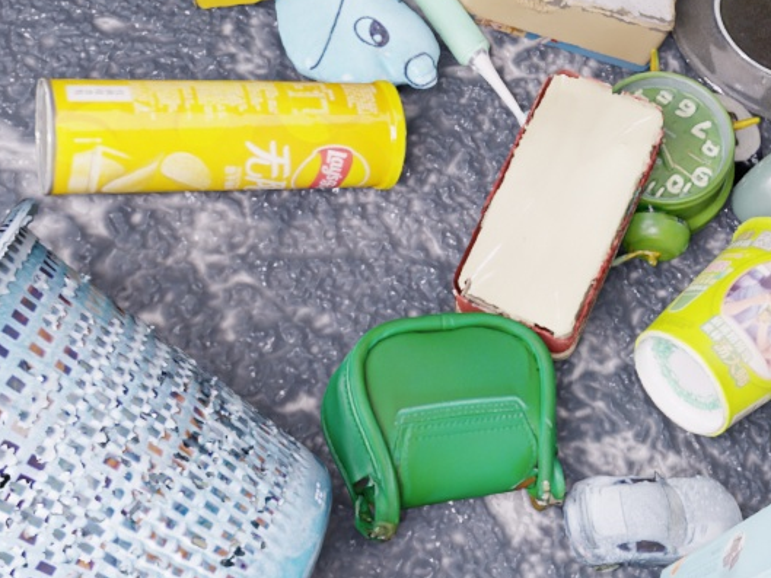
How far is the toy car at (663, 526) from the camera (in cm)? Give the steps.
Edges: (564, 518), (741, 518)
Real span parallel to the image plane ≈ 10.8 cm
Apparent span = 741 − 564 = 177 px
Focal length ≈ 1340 px
Depth = focal length × real span ÷ apparent span = 1340 × 10.8 ÷ 177 = 81.8 cm
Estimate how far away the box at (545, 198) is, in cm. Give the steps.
Edges: (609, 84), (510, 319)
Real span parallel to the image plane ≈ 16.1 cm
Apparent span = √((609 − 510)² + (319 − 84)²) = 255 px
Depth = focal length × real span ÷ apparent span = 1340 × 16.1 ÷ 255 = 84.6 cm
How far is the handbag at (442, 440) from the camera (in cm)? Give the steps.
Edges: (321, 425), (556, 425)
Real span parallel to the image plane ≈ 13.6 cm
Apparent span = 556 − 321 = 235 px
Depth = focal length × real span ÷ apparent span = 1340 × 13.6 ÷ 235 = 77.5 cm
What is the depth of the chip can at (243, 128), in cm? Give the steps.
Edges: (35, 135), (407, 135)
Real span parallel to the image plane ≈ 22.8 cm
Apparent span = 407 − 35 = 372 px
Depth = focal length × real span ÷ apparent span = 1340 × 22.8 ÷ 372 = 82.1 cm
